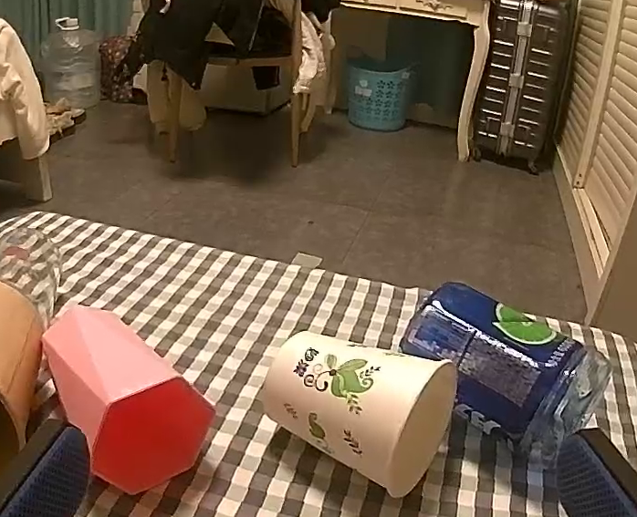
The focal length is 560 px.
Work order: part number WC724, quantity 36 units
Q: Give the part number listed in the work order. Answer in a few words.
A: WC724
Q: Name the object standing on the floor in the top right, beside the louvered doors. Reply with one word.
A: Suitcase
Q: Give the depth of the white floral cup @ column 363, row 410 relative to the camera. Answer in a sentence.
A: The z-distance from the camera to the white floral cup @ column 363, row 410 is 0.8 feet.
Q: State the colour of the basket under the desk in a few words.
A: Light blue
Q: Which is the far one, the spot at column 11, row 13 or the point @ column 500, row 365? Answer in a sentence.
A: Of the spot at column 11, row 13 and the point @ column 500, row 365, the one farther from the camera is the spot at column 11, row 13.
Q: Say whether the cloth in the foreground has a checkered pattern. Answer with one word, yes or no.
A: Yes
